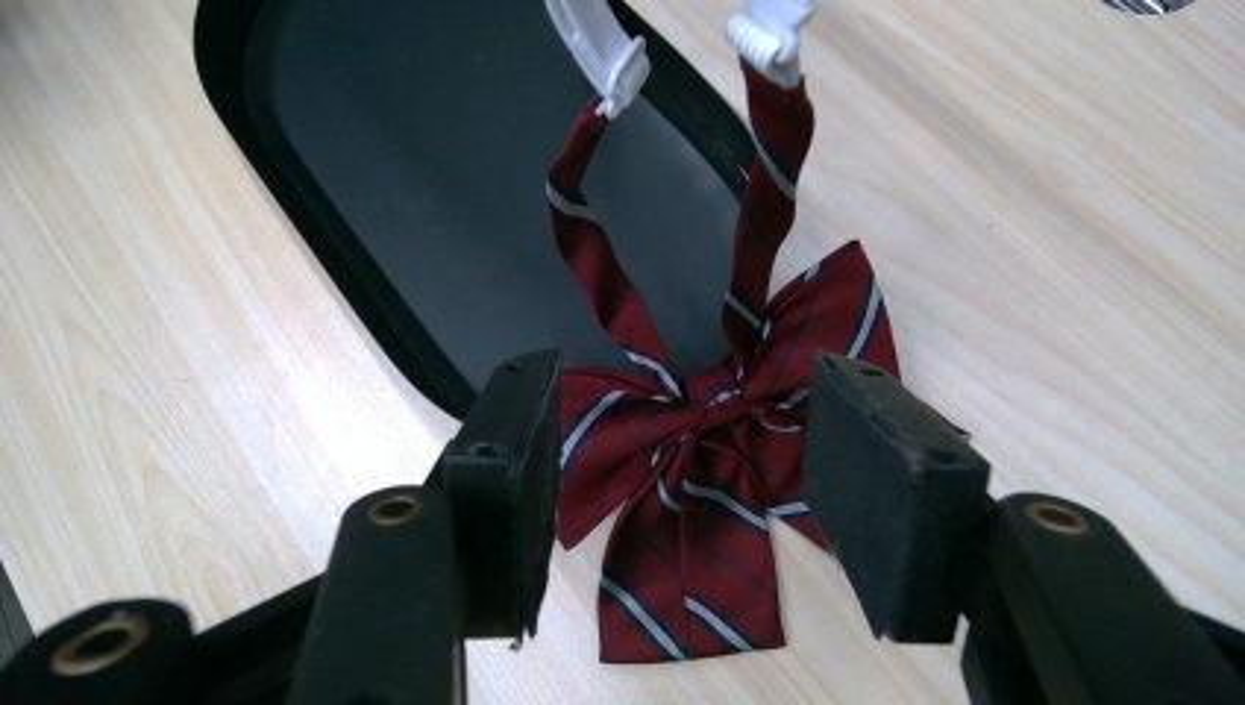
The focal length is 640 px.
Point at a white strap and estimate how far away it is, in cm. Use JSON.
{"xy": [612, 57], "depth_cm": 12.4}
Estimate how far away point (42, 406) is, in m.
0.279
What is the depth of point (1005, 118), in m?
0.250
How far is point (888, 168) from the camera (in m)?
0.252
